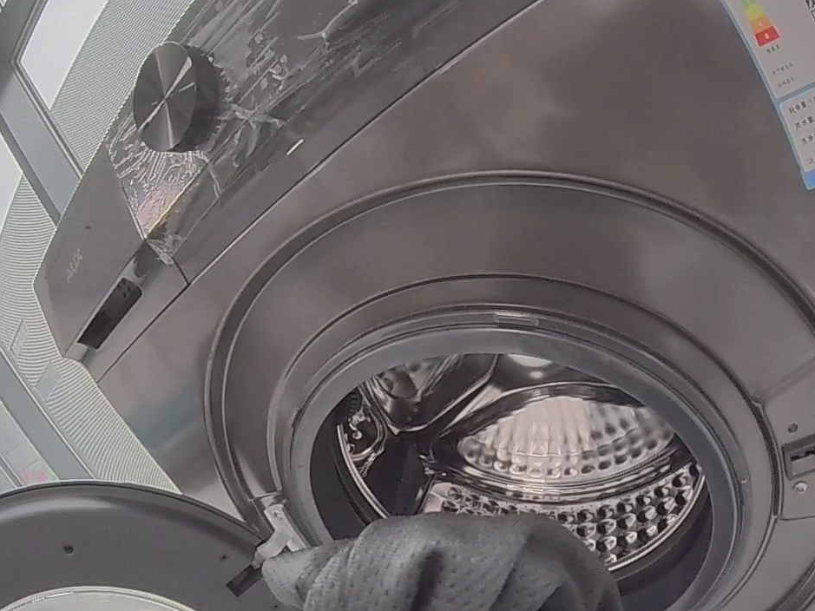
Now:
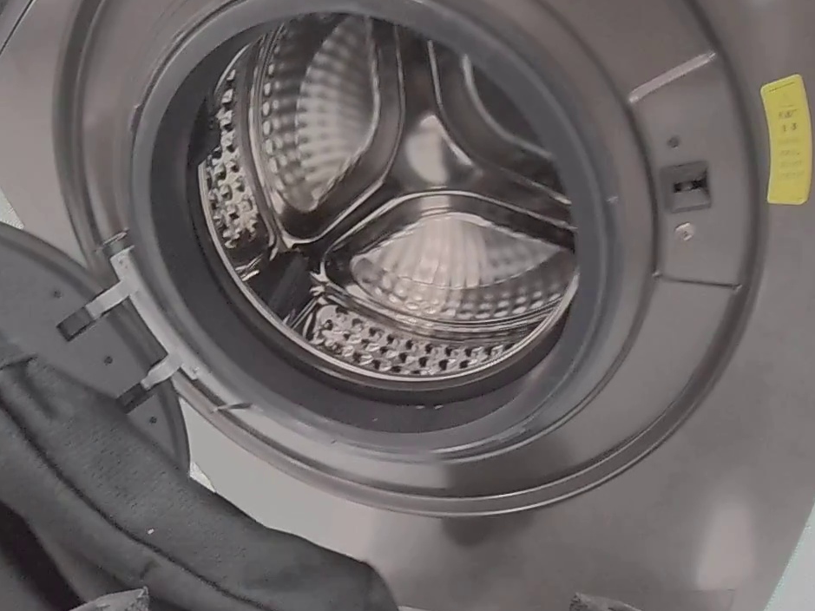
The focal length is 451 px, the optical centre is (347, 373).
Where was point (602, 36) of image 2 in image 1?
[733, 354]
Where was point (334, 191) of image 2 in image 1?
[438, 385]
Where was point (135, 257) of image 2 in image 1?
[288, 509]
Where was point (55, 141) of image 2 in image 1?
[206, 420]
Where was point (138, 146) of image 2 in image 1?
[298, 438]
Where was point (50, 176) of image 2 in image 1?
[199, 444]
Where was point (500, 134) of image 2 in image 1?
hidden
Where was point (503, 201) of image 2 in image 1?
[603, 380]
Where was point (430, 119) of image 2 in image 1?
hidden
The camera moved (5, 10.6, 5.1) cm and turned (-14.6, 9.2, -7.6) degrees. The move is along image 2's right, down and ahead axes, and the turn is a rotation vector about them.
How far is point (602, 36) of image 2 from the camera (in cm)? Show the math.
In image 1: (733, 354)
Lens distortion: too large to triangulate
Depth by eye ~ 14.4 cm
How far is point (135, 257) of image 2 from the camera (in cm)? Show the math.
In image 1: (288, 509)
Lens distortion: too large to triangulate
Depth by eye ~ 33.7 cm
